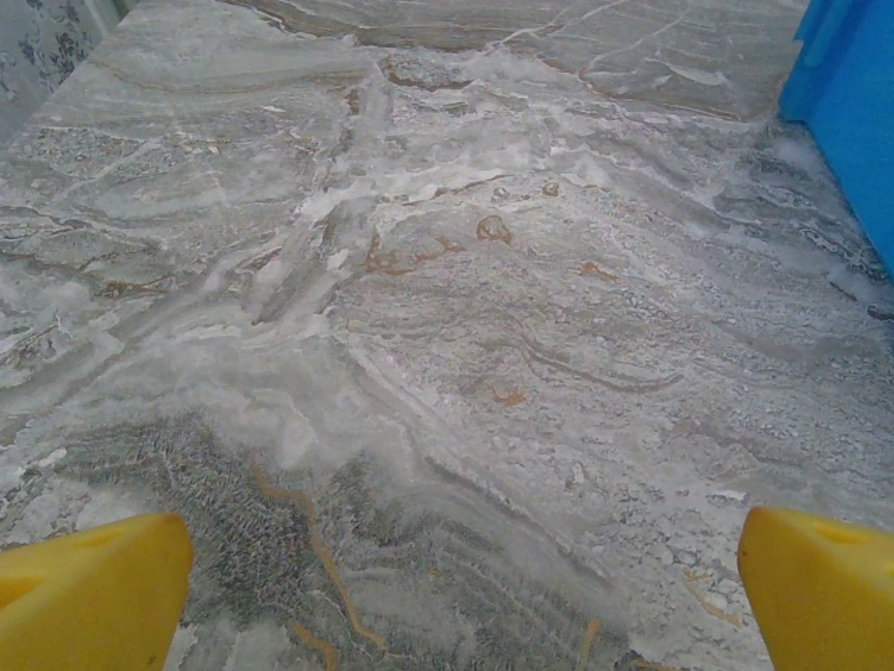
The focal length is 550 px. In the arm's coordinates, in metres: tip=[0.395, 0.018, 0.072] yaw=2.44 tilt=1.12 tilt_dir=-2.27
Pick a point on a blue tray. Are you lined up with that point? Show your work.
Blue tray: pixel (856, 112)
Spot straight below the gripper: (463, 614)
Offset right in the image ≈ 0.153 m
Offset up in the image ≈ 0.169 m
Image right, in the arm's axes = (cos(yaw), sin(yaw)) = (cos(2.44), sin(2.44)) = (-0.764, 0.645)
Image up, in the arm's axes = (-sin(yaw), cos(yaw)) = (-0.645, -0.764)
Move = offset right × image right + offset up × image up = 0.153 × (-0.764, 0.645) + 0.169 × (-0.645, -0.764) = (-0.226, -0.030) m
Goal = tip + move = (0.395, 0.018) + (-0.226, -0.030) = (0.169, -0.012) m
Distance to move = √((-0.226)² + (-0.030)²) = 0.228 m
Lined up (within 0.02 m)? 0.228 ≥ 0.02, so no
